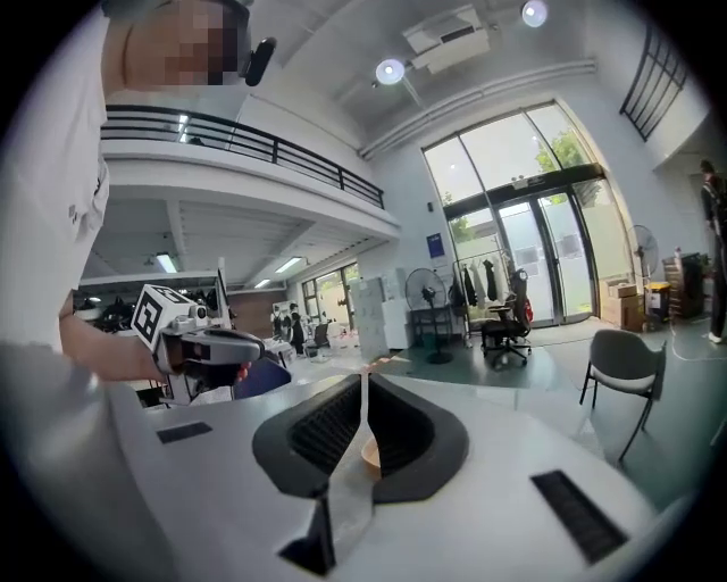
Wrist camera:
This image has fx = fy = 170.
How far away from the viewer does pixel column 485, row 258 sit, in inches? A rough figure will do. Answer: 103 inches or so.
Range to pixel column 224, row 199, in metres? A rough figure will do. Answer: 1.33 metres, roughly.
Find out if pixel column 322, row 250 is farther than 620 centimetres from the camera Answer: no
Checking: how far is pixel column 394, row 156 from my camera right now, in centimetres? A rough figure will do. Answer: It's roughly 346 centimetres from the lens.
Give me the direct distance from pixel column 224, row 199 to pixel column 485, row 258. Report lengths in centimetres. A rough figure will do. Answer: Around 374 centimetres.
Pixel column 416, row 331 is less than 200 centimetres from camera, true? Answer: no
